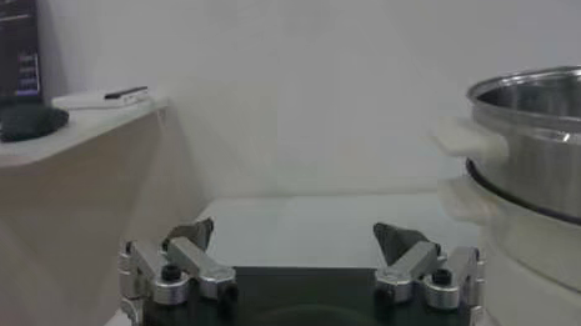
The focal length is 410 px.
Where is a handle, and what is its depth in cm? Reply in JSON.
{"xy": [465, 139], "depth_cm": 33.9}
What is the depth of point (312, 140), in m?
0.738
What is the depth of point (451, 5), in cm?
63.7
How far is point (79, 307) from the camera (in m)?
0.950
